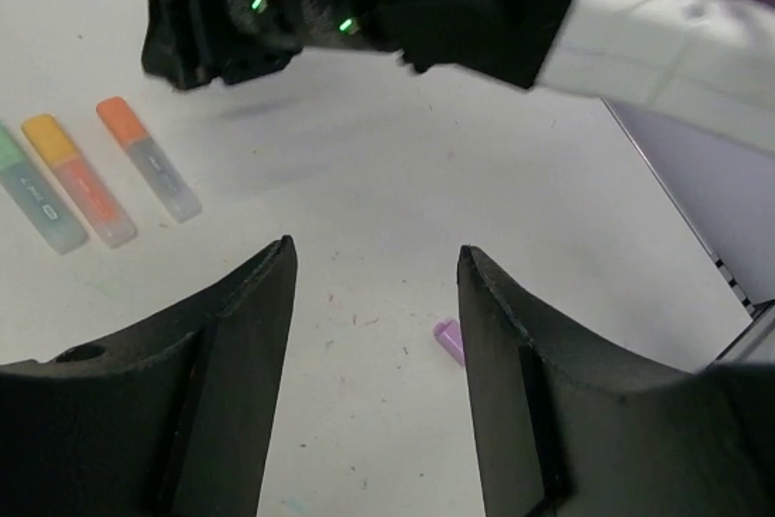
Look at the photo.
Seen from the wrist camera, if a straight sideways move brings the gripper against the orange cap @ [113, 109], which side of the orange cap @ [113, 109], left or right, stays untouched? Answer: Left
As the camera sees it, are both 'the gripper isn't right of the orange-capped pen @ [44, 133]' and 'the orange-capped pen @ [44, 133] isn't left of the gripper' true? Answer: No
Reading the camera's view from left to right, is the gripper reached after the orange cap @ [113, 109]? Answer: Yes
